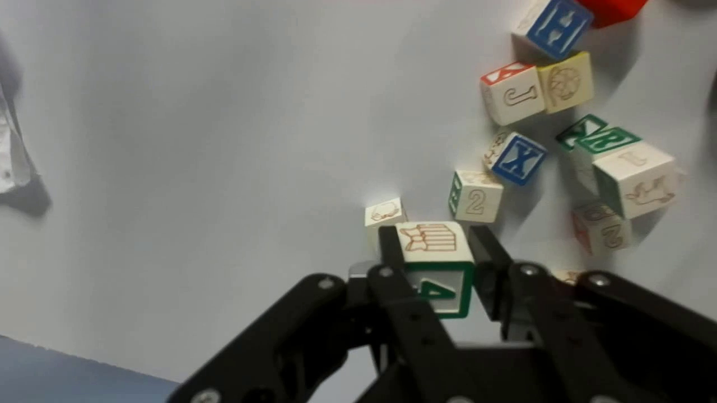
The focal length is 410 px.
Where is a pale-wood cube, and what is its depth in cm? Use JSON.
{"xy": [636, 172], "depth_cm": 22.5}
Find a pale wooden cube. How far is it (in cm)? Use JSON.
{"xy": [476, 188], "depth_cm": 29.5}
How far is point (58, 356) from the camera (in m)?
0.437
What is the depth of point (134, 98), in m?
0.306
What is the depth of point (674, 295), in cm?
37.6
